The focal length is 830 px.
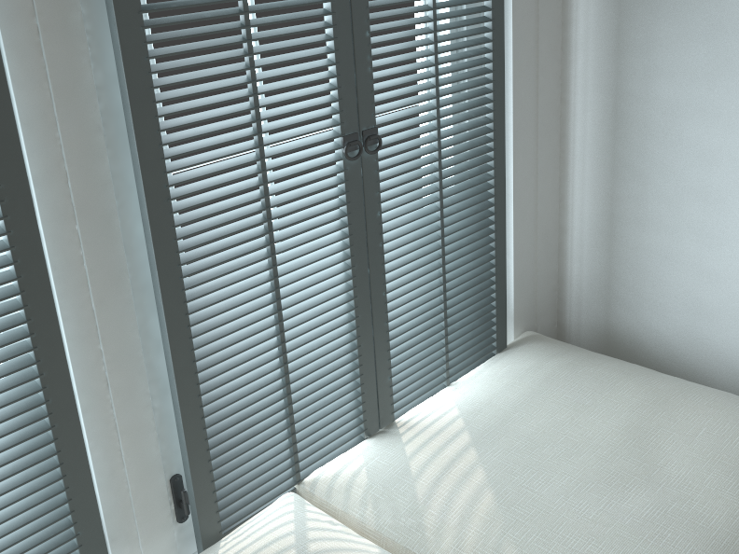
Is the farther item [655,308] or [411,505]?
[655,308]

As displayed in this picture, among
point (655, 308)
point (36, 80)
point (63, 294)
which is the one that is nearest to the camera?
point (36, 80)

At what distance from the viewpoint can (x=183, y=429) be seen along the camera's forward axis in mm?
1283

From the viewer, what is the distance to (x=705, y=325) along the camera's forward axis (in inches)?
72.2

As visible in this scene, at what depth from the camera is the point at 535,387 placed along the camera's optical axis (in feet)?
5.52

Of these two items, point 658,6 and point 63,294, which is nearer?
point 63,294

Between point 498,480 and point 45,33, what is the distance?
39.2 inches

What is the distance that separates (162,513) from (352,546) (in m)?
0.32

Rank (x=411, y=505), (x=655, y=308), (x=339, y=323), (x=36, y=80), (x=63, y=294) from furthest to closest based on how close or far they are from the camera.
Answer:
1. (x=655, y=308)
2. (x=339, y=323)
3. (x=411, y=505)
4. (x=63, y=294)
5. (x=36, y=80)

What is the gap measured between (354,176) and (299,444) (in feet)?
1.61

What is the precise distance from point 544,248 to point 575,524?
82 centimetres

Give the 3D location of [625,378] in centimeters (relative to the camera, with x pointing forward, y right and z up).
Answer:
(170, 52, -20)

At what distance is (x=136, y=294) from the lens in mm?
1235

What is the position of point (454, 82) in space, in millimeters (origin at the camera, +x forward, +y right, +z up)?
(1579, 163, 372)

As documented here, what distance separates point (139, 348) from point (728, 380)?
4.19 ft

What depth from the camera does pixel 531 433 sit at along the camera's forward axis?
60.7 inches

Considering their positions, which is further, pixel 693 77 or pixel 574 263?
pixel 574 263

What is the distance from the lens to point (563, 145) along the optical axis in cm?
193

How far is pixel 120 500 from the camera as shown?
1299 millimetres

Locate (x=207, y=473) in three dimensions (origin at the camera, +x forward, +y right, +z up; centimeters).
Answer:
(134, -26, -32)

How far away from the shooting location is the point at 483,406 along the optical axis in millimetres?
1640

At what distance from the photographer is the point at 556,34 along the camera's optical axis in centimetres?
183

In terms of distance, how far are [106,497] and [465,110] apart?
0.96m
